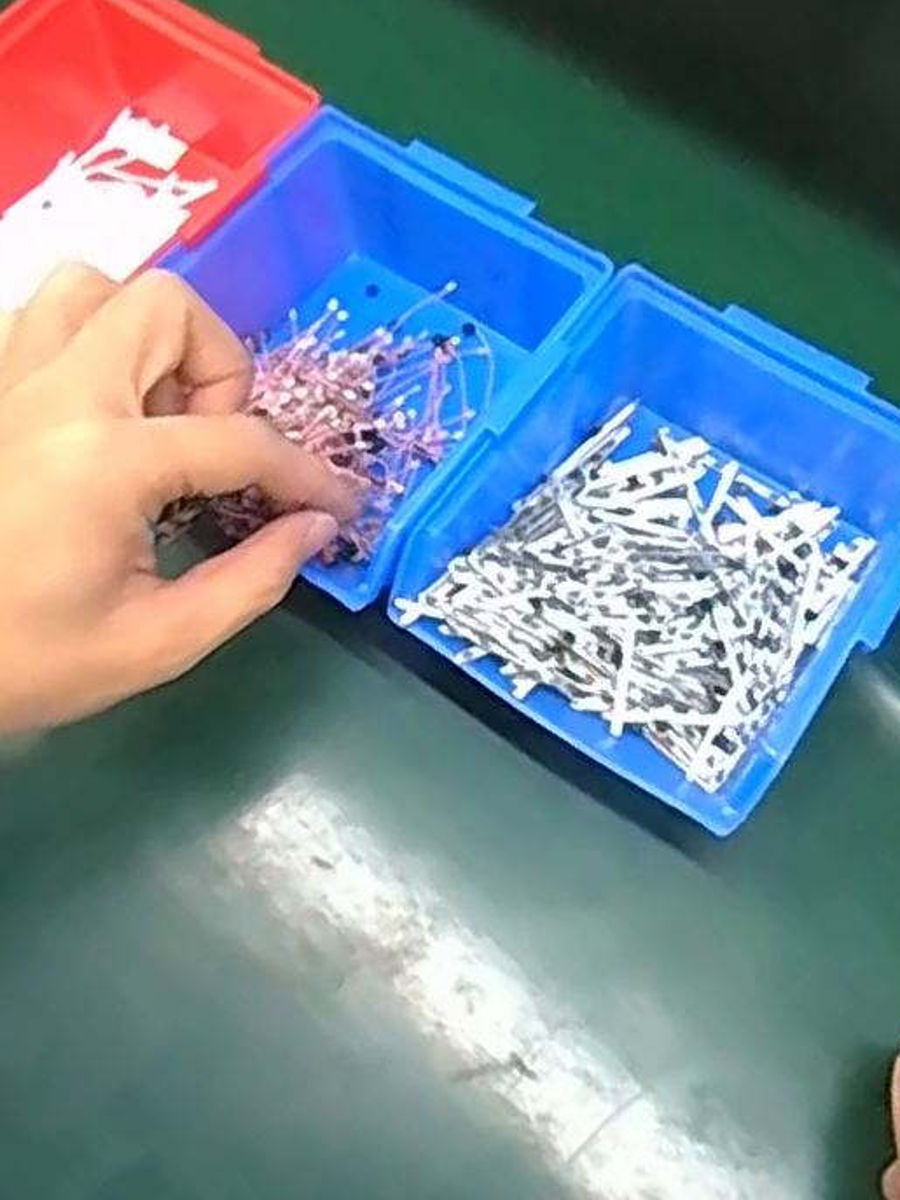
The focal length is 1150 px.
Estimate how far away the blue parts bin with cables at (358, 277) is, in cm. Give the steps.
Opposite edges: (561, 233), (312, 583)
Real span ~ 14.4 cm
Span in the image = sqrt((561 - 312)**2 + (583 - 233)**2) = 430 px
Depth = focal length * real span / span in the image = 1150 * 14.4 / 430 = 38.5 cm
